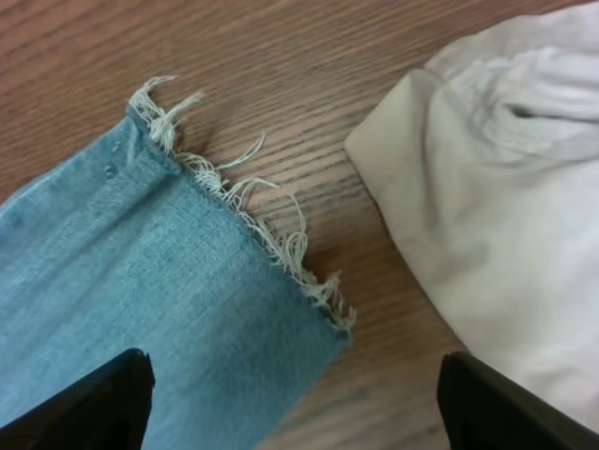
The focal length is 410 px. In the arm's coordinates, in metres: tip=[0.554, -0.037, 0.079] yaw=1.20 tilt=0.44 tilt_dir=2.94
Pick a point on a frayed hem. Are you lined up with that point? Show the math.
Frayed hem: pixel (286, 248)
Going straight down, the gripper lands at: (310, 303)
Error right in the image ≈ -0.011 m
Error up in the image ≈ 0.024 m
Image right, in the arm's axes = (cos(yaw), sin(yaw)) = (cos(1.20), sin(1.20)) = (0.362, 0.932)
Image up, in the arm's axes = (-sin(yaw), cos(yaw)) = (-0.932, 0.362)
Move = error right × image right + error up × image up = -0.011 × (0.362, 0.932) + 0.024 × (-0.932, 0.362) = (-0.026, -0.002) m
Target = tip + move = (0.554, -0.037) + (-0.026, -0.002) = (0.528, -0.039) m
Distance to move = √((-0.026)² + (-0.002)²) = 0.026 m
Lined up (within 0.02 m)? 0.026 ≥ 0.02, so no
